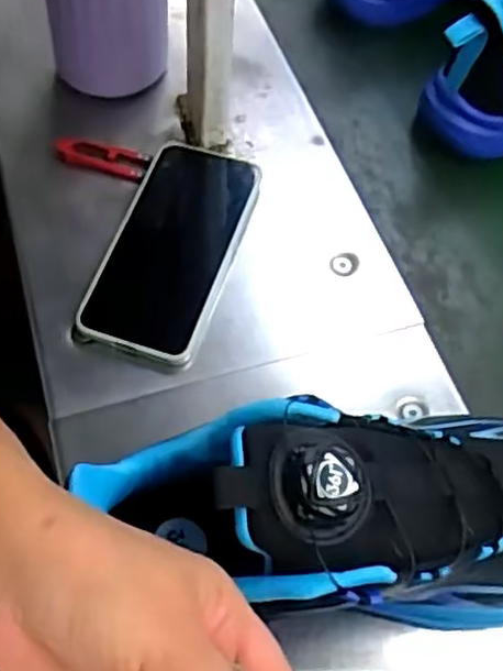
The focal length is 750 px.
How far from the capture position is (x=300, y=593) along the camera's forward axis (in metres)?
0.284

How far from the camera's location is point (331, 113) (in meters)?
0.619

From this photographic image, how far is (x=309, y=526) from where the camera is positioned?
296mm

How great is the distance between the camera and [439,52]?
604mm

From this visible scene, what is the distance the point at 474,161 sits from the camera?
579mm

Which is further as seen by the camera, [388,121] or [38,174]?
[388,121]

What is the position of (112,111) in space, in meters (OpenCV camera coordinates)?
(-0.107, -0.172, 0.564)

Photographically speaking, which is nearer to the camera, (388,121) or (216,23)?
(216,23)

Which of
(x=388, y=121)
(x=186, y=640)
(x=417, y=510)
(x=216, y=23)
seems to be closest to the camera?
(x=186, y=640)

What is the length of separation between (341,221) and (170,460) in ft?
0.828

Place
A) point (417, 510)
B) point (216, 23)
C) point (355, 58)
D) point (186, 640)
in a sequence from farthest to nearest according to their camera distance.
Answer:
1. point (355, 58)
2. point (216, 23)
3. point (417, 510)
4. point (186, 640)

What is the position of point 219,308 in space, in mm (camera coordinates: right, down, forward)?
(-21, -17, 471)

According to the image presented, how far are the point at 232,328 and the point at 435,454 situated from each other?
16.7 centimetres

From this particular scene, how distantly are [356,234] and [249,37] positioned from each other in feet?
0.705

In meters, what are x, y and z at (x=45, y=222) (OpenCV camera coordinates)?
(-0.143, -0.078, 0.508)

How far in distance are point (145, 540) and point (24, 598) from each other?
4.2cm

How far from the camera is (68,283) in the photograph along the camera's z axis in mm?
473

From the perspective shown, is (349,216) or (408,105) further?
(408,105)

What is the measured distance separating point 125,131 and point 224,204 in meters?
0.100

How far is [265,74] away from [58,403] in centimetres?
31.9

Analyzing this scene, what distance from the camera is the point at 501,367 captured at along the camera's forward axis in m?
0.499

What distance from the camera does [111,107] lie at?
0.568 metres

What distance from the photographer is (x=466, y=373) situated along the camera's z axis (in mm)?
496
